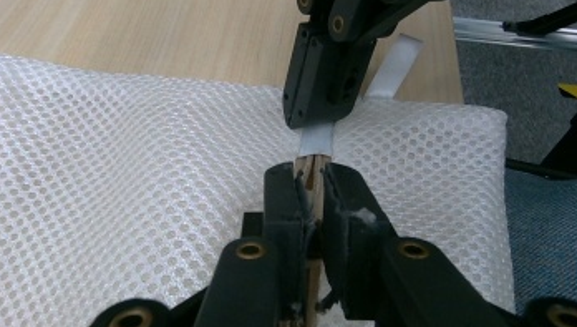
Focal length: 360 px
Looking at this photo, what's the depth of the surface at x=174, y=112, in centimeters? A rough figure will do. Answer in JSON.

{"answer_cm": 15}

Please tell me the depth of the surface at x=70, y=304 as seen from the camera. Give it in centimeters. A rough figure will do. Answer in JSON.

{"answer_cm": 11}

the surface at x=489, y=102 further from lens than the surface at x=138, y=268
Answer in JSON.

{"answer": true}

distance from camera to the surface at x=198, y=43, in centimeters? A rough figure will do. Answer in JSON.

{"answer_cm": 18}

